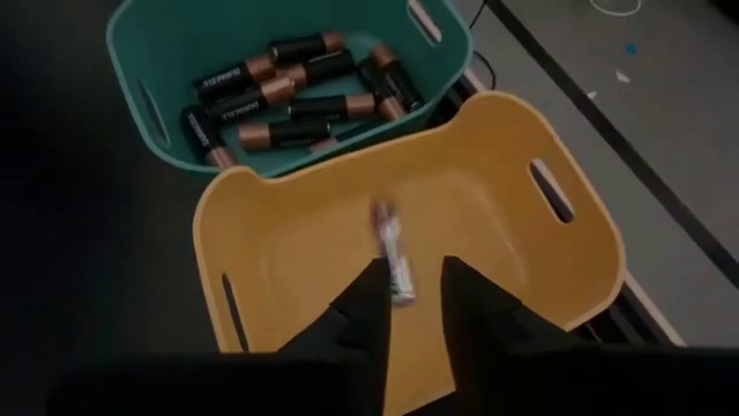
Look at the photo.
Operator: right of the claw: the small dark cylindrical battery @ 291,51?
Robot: nope
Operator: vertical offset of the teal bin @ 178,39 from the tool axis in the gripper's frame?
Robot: up: 7 centimetres
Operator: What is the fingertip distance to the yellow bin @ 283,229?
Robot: 10 centimetres
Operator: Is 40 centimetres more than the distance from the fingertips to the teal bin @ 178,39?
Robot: yep
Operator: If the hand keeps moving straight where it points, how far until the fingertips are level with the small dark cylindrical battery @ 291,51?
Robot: 15 centimetres
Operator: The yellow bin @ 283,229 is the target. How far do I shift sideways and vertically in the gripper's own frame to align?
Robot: left: 6 centimetres, down: 2 centimetres
